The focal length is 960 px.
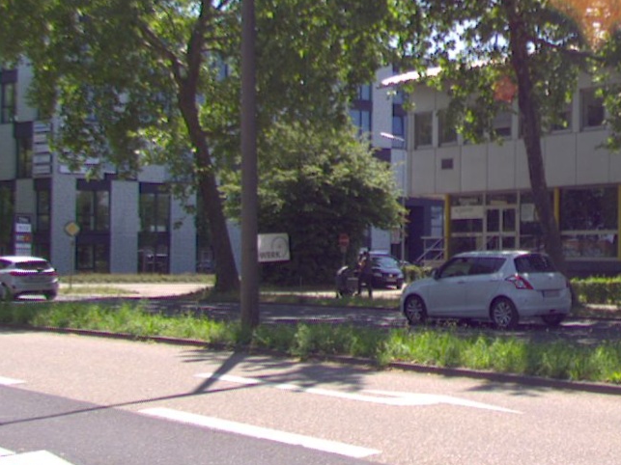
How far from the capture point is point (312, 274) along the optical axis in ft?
153

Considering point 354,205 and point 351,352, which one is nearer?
point 351,352

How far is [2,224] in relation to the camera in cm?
6551

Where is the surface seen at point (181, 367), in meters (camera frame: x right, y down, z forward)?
(-1.64, 1.74, 13.41)

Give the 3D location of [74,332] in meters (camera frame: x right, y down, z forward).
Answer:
(-4.21, 1.81, 19.11)

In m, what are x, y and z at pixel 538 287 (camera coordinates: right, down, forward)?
(4.18, 0.99, 17.34)

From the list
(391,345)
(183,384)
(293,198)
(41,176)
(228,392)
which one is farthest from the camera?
(41,176)

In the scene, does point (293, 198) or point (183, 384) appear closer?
point (183, 384)

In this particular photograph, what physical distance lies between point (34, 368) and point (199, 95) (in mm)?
20305

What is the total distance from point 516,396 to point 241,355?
587 centimetres

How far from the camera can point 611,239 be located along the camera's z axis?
1433 inches

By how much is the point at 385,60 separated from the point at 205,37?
7.14m

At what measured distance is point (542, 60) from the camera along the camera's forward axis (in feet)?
77.4

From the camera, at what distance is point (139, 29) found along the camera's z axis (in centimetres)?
3121

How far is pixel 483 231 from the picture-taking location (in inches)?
1523

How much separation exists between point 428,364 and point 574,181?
929 inches

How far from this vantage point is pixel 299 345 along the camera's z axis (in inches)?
546

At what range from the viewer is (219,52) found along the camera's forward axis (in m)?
33.3

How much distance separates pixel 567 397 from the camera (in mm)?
9629

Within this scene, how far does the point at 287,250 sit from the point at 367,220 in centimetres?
401

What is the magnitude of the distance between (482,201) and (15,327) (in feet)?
71.9

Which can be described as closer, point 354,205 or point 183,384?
point 183,384

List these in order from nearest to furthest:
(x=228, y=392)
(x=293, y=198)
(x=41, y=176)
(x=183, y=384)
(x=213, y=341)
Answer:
1. (x=228, y=392)
2. (x=183, y=384)
3. (x=213, y=341)
4. (x=293, y=198)
5. (x=41, y=176)
